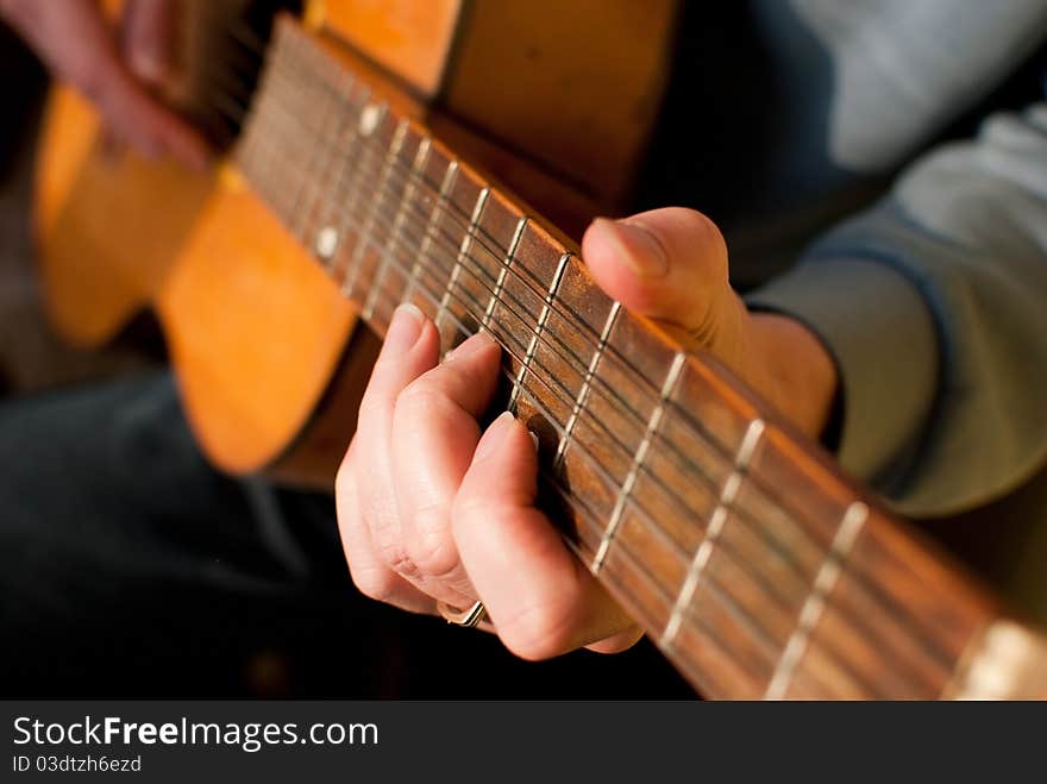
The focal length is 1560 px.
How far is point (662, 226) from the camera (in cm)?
57.9
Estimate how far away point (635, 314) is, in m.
0.554
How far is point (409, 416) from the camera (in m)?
0.612
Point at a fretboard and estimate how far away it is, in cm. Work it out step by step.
Location: (616, 415)
Opposite edges: (259, 88), (938, 695)
Span in pixels = sqrt((938 - 259)^2 + (695 - 88)^2) = 911 px
Actual span ≈ 32.0 cm
Depth = focal length * actual span / span in pixels = 1560 * 32.0 / 911 = 54.8 cm
